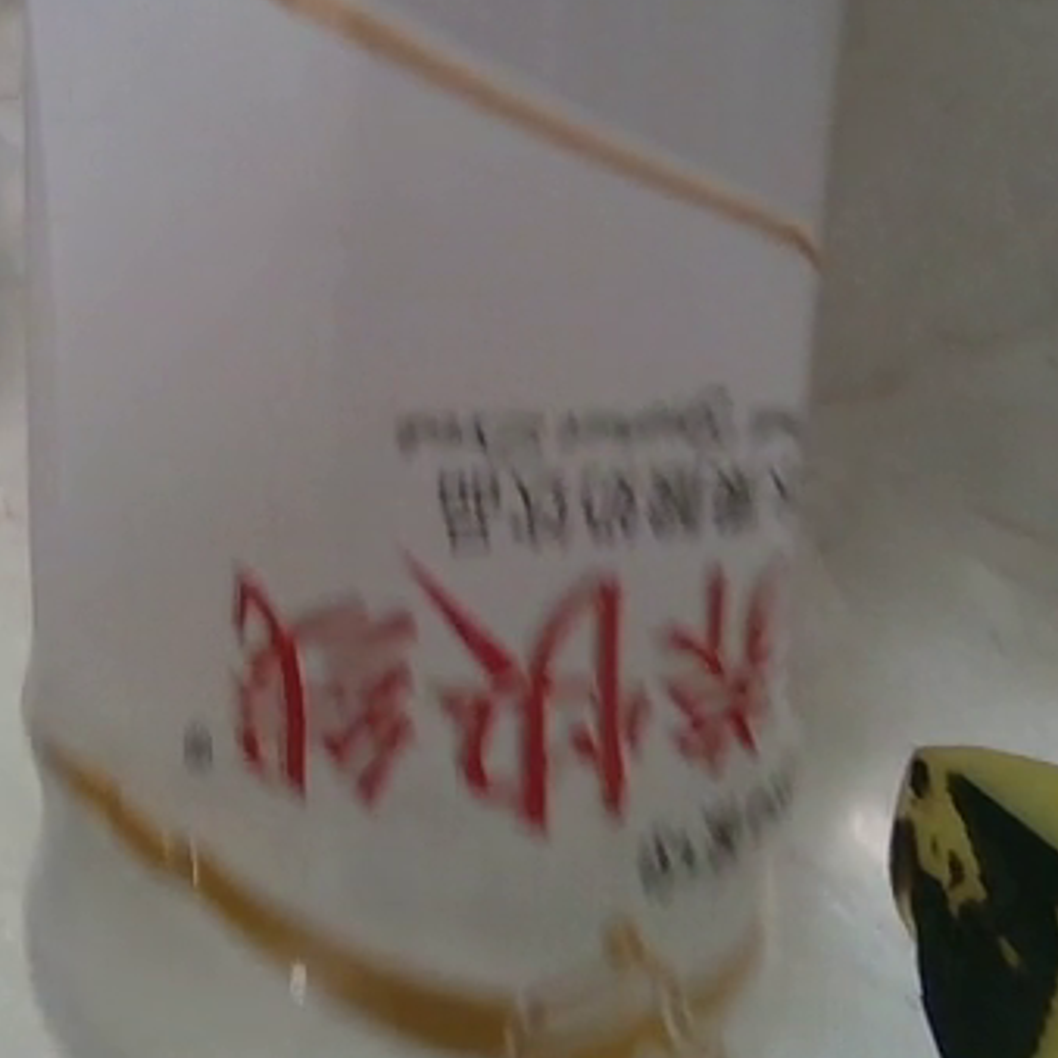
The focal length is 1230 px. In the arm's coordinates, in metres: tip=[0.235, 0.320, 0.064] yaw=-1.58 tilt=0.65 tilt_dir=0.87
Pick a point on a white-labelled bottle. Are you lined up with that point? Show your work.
White-labelled bottle: at (432, 382)
Where the gripper would land, going straight down: (373, 816)
Gap right in the picture ≈ 0.013 m
Gap up in the picture ≈ 0.034 m
Picture right, in the arm's axes = (cos(yaw), sin(yaw)) = (cos(-1.58), sin(-1.58)) = (-0.009, -1.000)
Picture up, in the arm's axes = (-sin(yaw), cos(yaw)) = (1.000, -0.009)
Move = gap right × picture right + gap up × picture up = 0.013 × (-0.009, -1.000) + 0.034 × (1.000, -0.009) = (0.034, -0.013) m
Target = tip + move = (0.235, 0.320) + (0.034, -0.013) = (0.269, 0.307) m
Distance to move = √(0.034² + (-0.013)²) = 0.036 m
Lined up (within 0.02 m)? 0.036 ≥ 0.02, so no
